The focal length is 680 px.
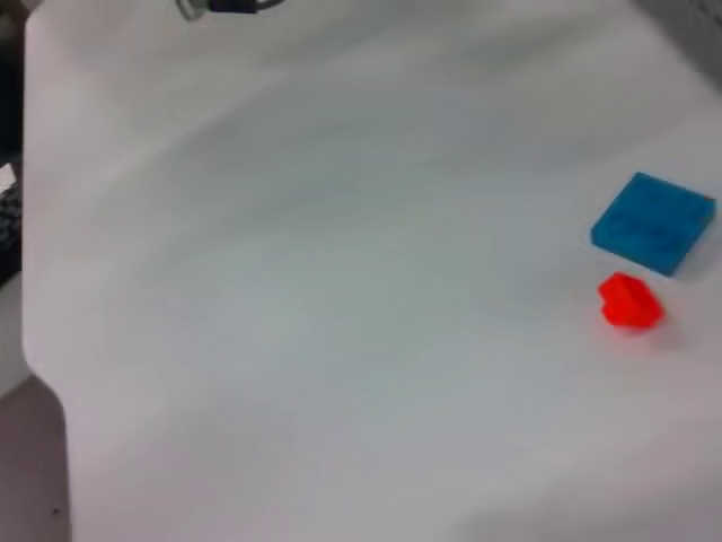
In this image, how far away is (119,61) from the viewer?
51.6 centimetres

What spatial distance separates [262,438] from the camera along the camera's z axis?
285mm

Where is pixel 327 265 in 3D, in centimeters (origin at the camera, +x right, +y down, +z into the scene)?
(-1.9, -0.3, 32.5)

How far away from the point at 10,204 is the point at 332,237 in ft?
2.04

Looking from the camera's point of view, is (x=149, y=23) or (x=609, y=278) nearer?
(x=609, y=278)

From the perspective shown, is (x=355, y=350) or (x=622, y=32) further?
(x=622, y=32)

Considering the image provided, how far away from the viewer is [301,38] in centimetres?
44.2

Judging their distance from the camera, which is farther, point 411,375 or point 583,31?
point 583,31

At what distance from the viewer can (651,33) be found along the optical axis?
1.086 feet

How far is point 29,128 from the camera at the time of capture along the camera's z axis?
0.51 m

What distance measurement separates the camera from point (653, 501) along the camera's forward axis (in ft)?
0.71

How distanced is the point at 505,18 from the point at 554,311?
19.0cm

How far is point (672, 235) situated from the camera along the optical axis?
255 mm

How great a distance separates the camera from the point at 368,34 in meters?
0.42

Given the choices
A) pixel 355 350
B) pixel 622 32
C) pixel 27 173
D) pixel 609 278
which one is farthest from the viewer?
pixel 27 173

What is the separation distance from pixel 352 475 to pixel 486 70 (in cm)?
22.0

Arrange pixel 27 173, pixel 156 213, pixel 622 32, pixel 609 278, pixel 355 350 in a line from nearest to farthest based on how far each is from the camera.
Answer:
pixel 609 278 → pixel 355 350 → pixel 622 32 → pixel 156 213 → pixel 27 173

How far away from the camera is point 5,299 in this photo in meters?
0.76

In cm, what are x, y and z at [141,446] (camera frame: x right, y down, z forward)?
(-10.0, 7.7, 30.5)

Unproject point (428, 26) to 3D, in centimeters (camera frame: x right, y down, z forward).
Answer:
(3.5, -14.4, 40.1)

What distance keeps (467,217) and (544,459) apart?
0.380ft

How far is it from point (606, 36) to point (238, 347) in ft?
0.77

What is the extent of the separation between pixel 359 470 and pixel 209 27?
361 millimetres
